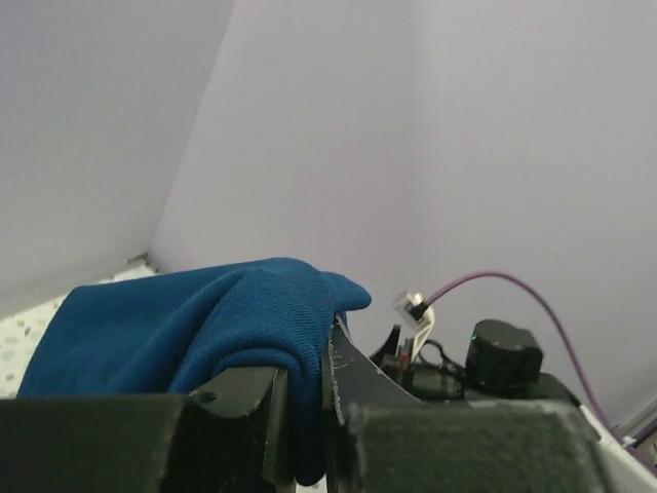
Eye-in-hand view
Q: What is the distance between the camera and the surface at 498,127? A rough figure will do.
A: About 66 centimeters
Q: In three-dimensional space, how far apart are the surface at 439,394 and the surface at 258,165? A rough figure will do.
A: About 58 centimeters
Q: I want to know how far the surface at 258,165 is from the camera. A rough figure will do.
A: About 83 centimeters
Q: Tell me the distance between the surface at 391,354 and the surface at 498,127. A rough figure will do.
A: About 42 centimeters
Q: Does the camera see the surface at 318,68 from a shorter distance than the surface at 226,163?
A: Yes
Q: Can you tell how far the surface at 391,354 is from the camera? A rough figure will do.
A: About 52 centimeters
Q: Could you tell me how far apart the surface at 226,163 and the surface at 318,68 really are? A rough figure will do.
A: About 28 centimeters
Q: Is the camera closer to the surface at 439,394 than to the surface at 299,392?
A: No
